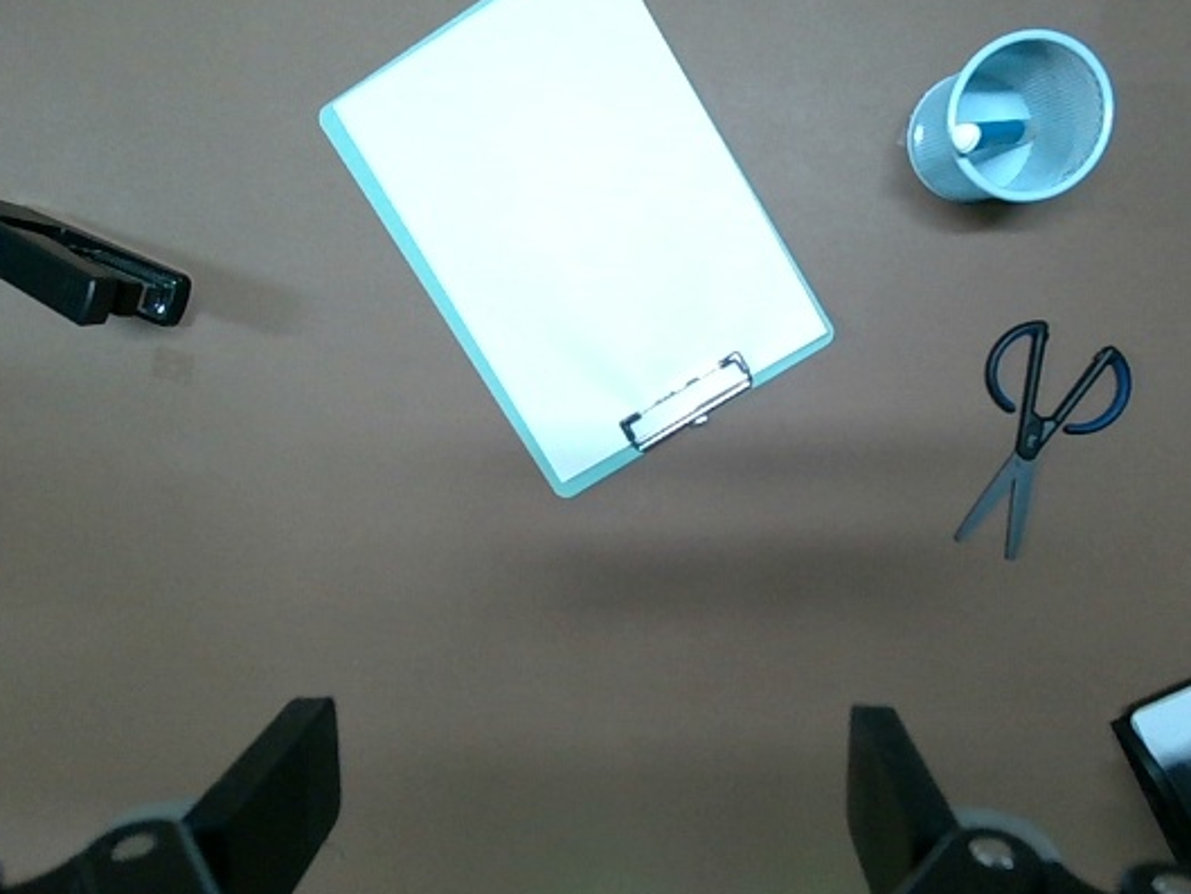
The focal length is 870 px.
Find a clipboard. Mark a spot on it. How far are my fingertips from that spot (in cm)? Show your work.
Where the fingertips would meet: pixel (600, 726), depth ≈ 16.4 cm
Clipboard: pixel (570, 201), depth ≈ 58.0 cm
Forward = object depth − fingertip depth = 58.0 − 16.4 = 41.6 cm
Right of the fingertips ≈ -4.7 cm
Down from the fingertips ≈ -19.8 cm
Distance = √(forward² + right² + down²) = √(41.6² + (-4.7)² + (-19.8)²) = 46.3 cm
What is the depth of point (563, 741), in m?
0.640
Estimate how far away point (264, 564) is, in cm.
62.8
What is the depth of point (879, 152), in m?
0.568
